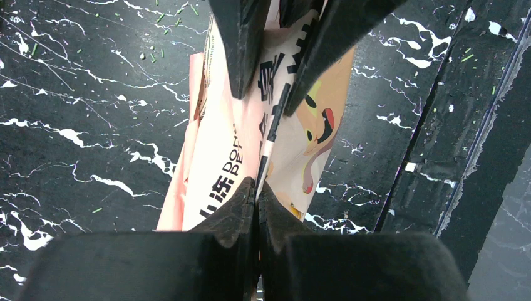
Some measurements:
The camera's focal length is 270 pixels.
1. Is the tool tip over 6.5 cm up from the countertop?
Yes.
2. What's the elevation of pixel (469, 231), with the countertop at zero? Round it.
It's 0 cm up.
